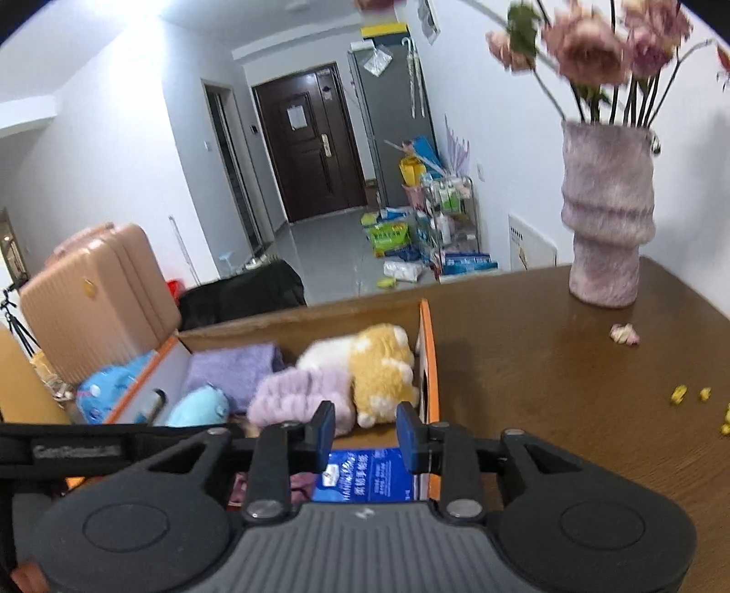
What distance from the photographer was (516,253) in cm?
124.8

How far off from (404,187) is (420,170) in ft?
0.81

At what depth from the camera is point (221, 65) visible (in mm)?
2716

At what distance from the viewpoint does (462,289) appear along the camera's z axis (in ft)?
1.58

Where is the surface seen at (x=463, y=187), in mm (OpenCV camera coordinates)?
(533, -779, 1691)

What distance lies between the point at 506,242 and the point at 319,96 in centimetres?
367.0

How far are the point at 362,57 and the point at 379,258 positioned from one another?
1.74 m

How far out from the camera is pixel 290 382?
1.010ft

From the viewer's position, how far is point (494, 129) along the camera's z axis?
115.3 cm

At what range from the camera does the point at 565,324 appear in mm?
361

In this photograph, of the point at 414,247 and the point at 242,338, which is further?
the point at 414,247

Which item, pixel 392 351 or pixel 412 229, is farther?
pixel 412 229

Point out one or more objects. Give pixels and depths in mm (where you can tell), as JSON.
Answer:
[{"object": "brown table", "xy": [570, 374], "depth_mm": 295}, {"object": "yellow-and-white plush", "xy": [379, 365], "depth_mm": 294}, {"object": "lilac fluffy band", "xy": [301, 395]}, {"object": "purple towel", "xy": [233, 370], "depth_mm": 368}, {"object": "pink suitcase", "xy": [96, 292], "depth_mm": 377}, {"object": "fuzzy pink vase", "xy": [607, 219], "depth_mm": 304}]

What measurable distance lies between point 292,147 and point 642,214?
454.6 cm

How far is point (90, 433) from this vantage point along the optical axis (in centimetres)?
14.0

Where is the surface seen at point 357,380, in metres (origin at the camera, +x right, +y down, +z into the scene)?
(-0.008, 0.044, 0.300)

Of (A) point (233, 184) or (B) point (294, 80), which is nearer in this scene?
(A) point (233, 184)

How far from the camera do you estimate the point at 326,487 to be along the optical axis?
22.5 cm
